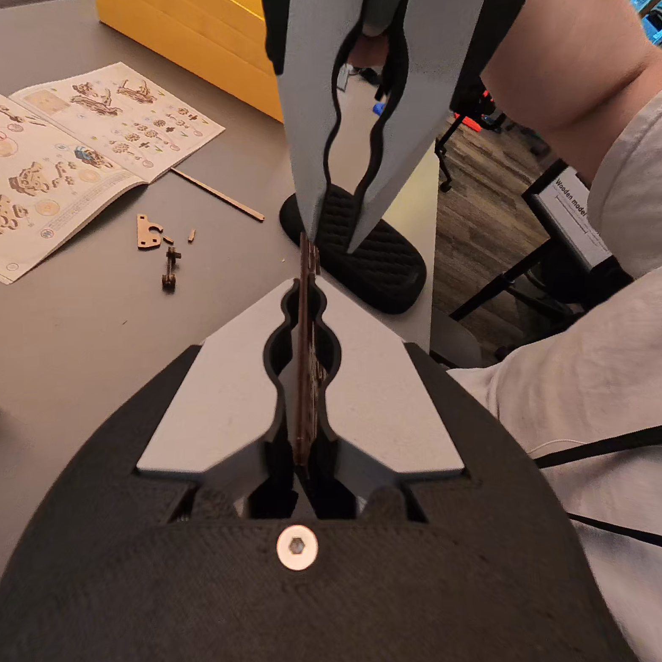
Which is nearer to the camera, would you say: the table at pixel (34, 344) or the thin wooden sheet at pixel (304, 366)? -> the thin wooden sheet
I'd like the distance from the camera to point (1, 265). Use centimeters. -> 21 cm
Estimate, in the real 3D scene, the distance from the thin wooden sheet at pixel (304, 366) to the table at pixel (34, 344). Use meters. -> 0.20 m
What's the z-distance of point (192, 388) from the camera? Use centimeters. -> 8 cm
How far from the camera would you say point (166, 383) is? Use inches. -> 3 in
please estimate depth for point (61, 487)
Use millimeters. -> 61 mm
